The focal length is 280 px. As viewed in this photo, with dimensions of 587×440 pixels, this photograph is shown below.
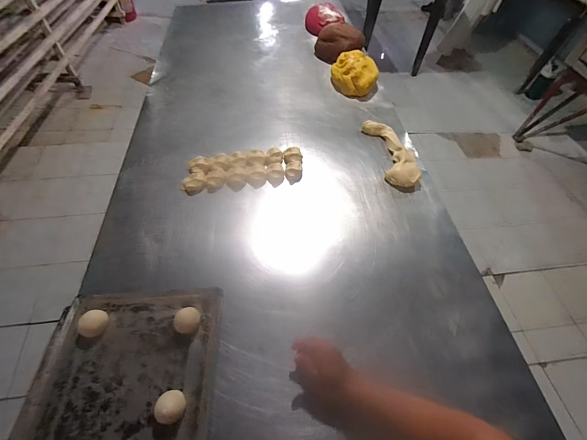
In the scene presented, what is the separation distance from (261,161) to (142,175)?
1.212ft

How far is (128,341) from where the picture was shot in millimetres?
589

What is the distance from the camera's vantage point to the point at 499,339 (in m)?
0.589

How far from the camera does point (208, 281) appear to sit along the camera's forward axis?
26.49 inches

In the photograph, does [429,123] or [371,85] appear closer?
[371,85]

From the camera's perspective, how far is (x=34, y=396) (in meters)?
0.516

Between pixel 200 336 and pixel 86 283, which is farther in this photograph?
pixel 86 283

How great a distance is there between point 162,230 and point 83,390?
372mm

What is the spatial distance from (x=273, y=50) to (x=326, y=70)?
1.086 feet

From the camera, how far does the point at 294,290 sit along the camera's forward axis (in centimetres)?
66.4

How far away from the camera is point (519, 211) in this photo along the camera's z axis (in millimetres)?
1737

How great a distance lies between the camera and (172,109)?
3.548 ft

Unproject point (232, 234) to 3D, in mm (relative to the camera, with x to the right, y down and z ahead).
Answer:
(-165, 40, 749)

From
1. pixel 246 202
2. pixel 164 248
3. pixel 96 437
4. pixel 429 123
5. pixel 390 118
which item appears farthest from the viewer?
pixel 429 123

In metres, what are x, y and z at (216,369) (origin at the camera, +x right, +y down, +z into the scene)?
(-0.155, 0.300, 0.557)

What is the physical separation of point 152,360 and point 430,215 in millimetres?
776

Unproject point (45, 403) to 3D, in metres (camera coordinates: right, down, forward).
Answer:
(-0.458, 0.339, 0.513)

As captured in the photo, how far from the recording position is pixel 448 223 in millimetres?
778

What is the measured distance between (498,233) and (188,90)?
1.936 metres

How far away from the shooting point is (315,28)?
1.384 meters

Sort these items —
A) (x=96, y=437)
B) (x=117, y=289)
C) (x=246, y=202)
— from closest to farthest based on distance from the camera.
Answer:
1. (x=96, y=437)
2. (x=117, y=289)
3. (x=246, y=202)

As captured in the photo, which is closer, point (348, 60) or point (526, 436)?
point (526, 436)

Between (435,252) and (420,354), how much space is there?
10.58 inches
